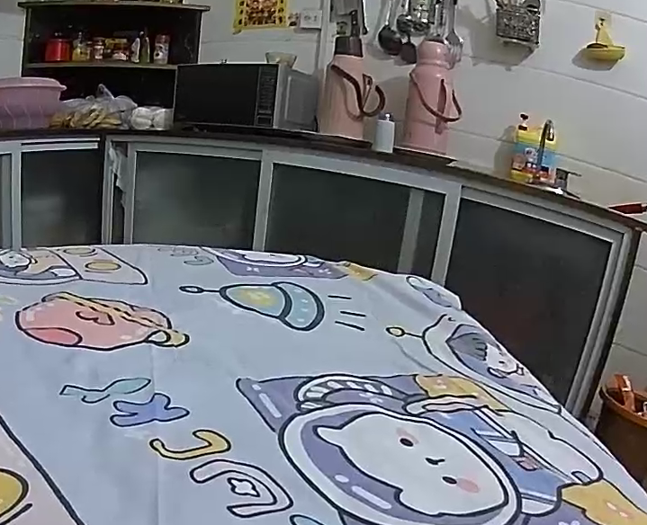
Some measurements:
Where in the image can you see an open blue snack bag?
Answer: I don't see an open blue snack bag.
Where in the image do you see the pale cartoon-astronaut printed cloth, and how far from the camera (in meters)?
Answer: (186, 477), 0.30 metres
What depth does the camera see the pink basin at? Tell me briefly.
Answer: Measured from the camera, the pink basin is 1.72 metres away.
